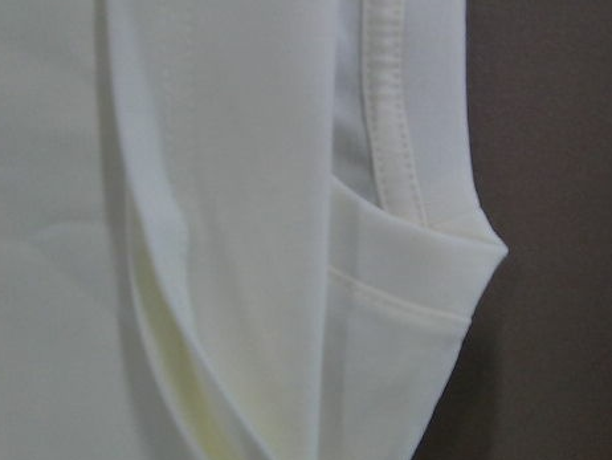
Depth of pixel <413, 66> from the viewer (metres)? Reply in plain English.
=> Pixel <413, 66> sits 0.162 m from the camera.
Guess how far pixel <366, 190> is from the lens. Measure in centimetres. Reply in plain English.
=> In this image, the depth of pixel <366, 190> is roughly 16.0 cm.
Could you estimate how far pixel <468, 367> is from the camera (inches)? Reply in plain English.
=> The z-distance from the camera to pixel <468, 367> is 6.6 in.
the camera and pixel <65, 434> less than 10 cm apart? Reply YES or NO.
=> NO
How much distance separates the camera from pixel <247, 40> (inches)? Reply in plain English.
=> From where the picture was taken, pixel <247, 40> is about 6.0 in away.
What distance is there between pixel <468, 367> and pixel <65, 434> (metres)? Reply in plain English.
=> Measured in 3D, the distance from pixel <468, 367> to pixel <65, 434> is 0.105 m.
